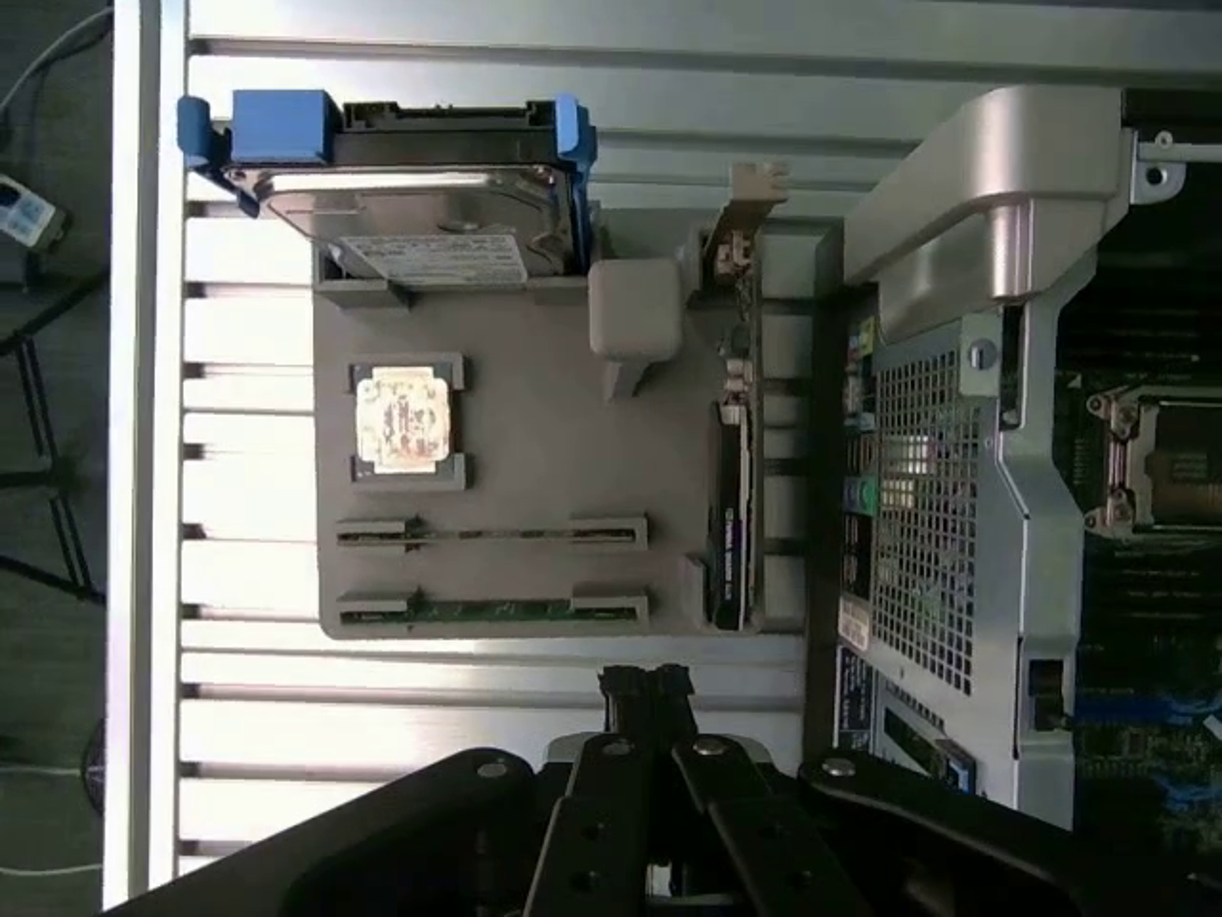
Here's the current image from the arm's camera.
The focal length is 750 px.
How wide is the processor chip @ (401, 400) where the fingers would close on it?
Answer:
Roughly 0.044 meters
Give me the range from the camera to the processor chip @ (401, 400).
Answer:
Roughly 0.349 meters
